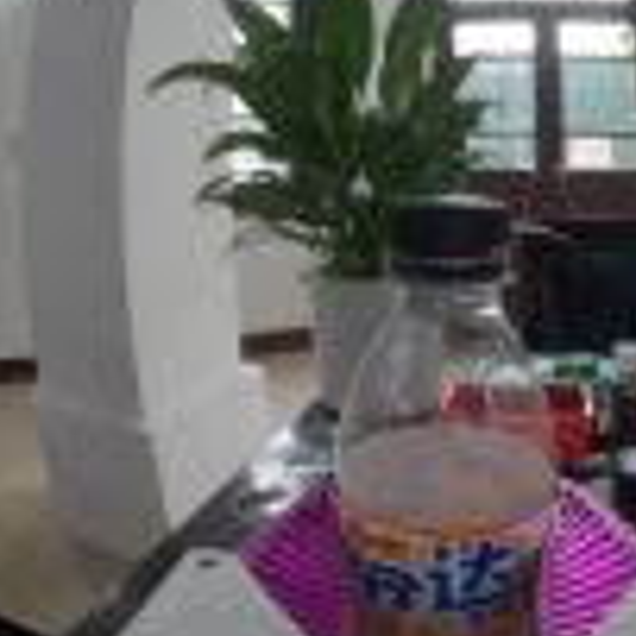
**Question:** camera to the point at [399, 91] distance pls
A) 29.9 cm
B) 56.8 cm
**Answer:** B) 56.8 cm

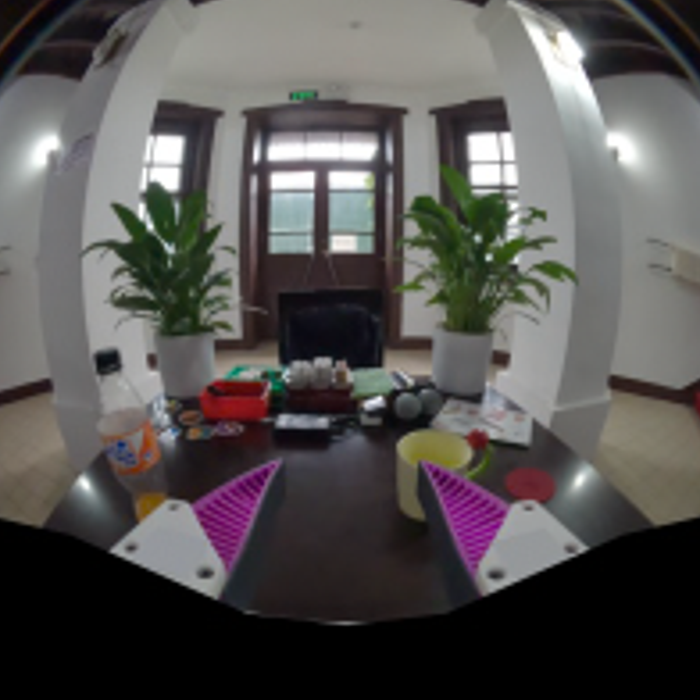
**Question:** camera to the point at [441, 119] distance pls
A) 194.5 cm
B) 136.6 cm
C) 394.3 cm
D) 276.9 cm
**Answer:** D) 276.9 cm

